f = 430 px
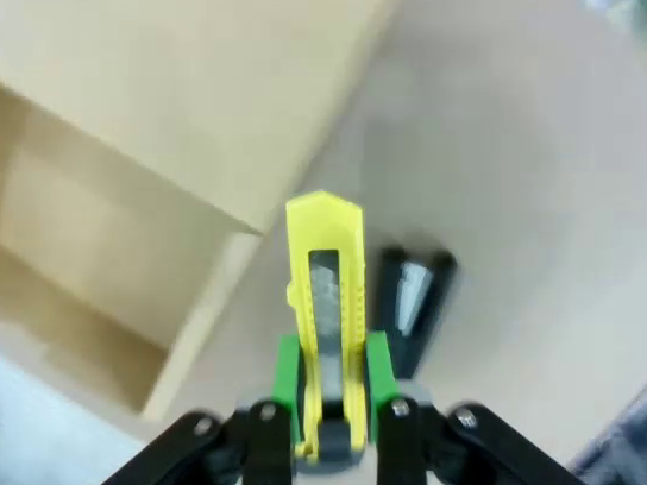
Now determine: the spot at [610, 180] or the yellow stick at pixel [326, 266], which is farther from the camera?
spot at [610, 180]
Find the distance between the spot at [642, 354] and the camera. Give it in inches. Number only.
14.9
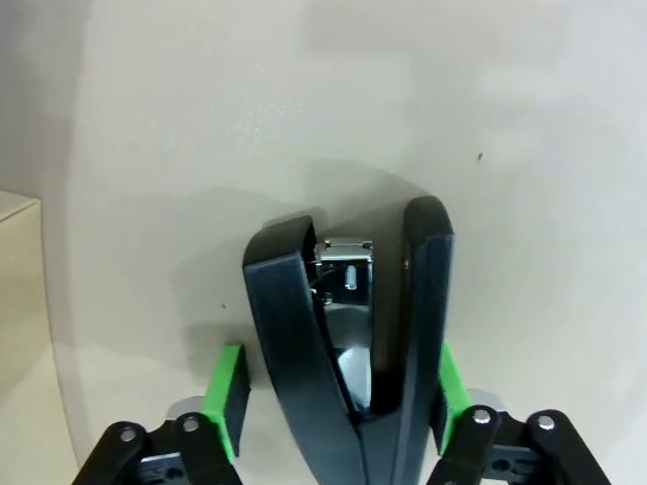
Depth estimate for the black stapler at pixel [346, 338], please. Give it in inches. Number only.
5.0
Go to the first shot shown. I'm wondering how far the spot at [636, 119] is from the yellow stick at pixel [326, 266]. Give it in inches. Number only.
13.1
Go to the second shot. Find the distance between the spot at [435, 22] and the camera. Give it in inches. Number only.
4.4
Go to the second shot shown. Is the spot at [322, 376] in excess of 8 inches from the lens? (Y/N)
N
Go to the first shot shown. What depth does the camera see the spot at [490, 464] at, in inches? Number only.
3.4
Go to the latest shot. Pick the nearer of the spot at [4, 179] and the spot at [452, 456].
spot at [452, 456]
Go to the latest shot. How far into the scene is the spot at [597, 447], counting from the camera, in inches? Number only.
7.0
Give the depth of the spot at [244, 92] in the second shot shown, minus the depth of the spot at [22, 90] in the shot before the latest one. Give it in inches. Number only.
-3.4
